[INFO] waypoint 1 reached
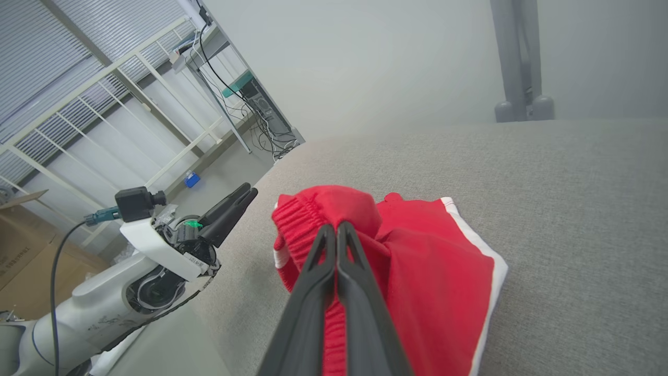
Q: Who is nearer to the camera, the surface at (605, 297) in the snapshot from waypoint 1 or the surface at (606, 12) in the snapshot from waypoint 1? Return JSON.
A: {"value": "surface at (605, 297) in the snapshot from waypoint 1"}
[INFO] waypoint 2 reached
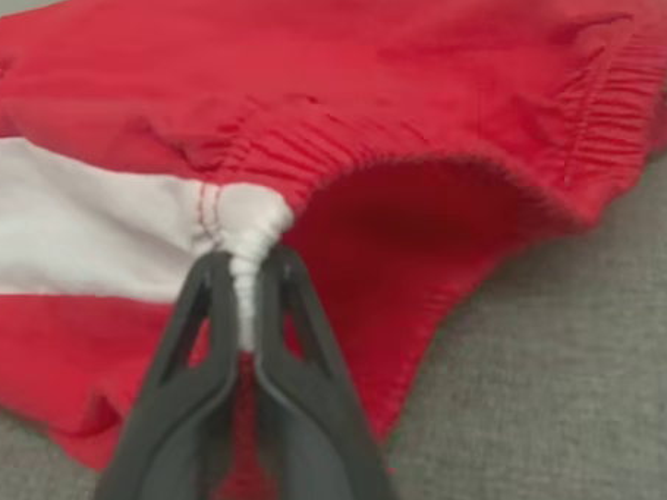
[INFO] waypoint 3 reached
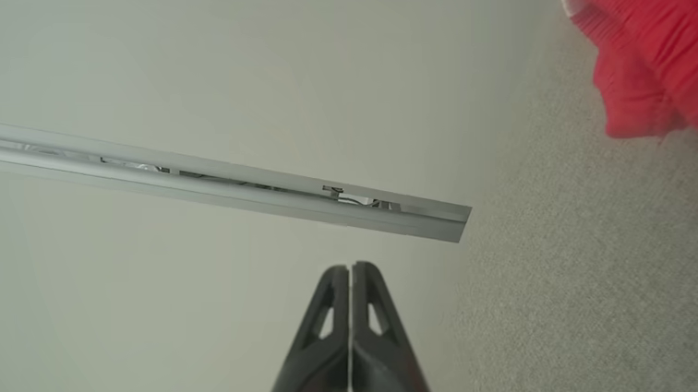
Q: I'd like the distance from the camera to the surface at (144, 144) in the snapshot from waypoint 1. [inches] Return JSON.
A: {"value_in": 84.7}
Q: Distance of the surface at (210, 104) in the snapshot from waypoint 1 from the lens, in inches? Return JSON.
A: {"value_in": 91.3}
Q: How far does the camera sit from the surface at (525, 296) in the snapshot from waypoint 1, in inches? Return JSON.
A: {"value_in": 8.1}
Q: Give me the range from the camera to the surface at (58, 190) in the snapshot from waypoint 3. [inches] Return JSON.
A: {"value_in": 29.2}
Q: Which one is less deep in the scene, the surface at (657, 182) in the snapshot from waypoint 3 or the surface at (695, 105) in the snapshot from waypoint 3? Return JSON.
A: {"value": "surface at (695, 105) in the snapshot from waypoint 3"}
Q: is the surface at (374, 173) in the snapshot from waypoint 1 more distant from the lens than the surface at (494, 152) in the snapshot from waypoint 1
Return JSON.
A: {"value": true}
